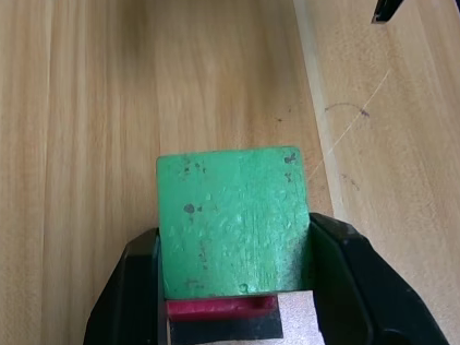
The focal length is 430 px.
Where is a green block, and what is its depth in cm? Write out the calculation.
Location: (232, 206)
Endpoints: (159, 228), (309, 217)
Apparent span = sqrt((309 - 159)^2 + (228 - 217)^2) = 150 px
Real span: about 4.1 cm
Depth = focal length * real span / apparent span = 430 * 4.1 / 150 = 11.8 cm
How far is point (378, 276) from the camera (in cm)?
9.2
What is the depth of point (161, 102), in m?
0.225
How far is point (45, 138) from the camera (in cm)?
21.9
